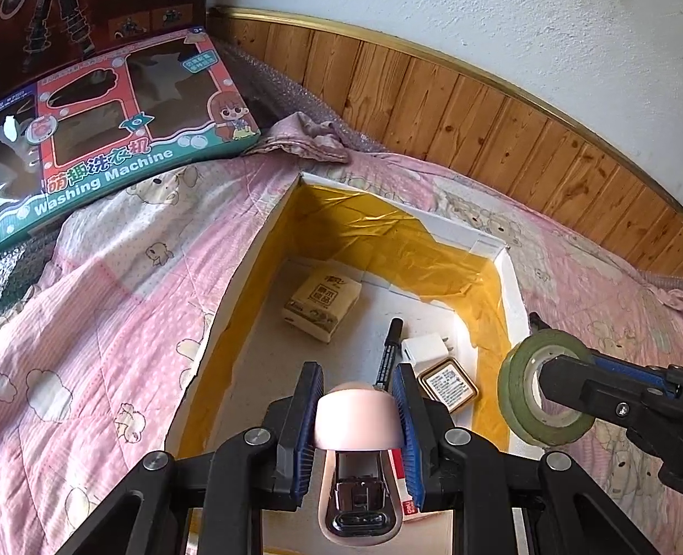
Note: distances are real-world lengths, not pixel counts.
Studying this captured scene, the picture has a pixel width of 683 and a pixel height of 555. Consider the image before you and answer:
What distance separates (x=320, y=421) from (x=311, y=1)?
66.6 cm

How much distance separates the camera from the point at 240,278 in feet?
0.770

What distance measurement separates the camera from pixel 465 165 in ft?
2.014

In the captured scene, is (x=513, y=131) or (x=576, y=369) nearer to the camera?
(x=576, y=369)

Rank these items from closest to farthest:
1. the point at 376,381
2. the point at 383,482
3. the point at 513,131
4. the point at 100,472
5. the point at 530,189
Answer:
the point at 383,482 → the point at 100,472 → the point at 376,381 → the point at 513,131 → the point at 530,189

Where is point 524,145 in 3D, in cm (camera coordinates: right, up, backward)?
(34.5, 25.5, -54.4)

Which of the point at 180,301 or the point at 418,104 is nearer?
the point at 180,301

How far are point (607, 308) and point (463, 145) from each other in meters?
0.423

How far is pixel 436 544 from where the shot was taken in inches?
8.54

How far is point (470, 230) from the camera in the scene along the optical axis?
0.320 metres

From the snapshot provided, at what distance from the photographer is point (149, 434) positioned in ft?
0.765

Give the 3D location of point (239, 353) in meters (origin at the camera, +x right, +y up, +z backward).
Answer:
(-0.089, -0.066, -0.282)

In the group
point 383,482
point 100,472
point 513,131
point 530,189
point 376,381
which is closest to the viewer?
point 383,482

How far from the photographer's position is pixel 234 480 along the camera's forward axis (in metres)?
0.063

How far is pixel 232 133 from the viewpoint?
1.447ft

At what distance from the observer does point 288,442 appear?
0.078 metres

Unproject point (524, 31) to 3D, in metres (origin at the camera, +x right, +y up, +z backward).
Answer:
(0.306, 0.426, -0.403)

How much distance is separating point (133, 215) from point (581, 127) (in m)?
0.745

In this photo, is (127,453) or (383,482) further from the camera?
(127,453)

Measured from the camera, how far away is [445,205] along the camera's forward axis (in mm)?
564

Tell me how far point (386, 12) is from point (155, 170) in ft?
1.502

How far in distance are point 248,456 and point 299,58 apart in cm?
66.5

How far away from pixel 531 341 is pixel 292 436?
0.095 meters
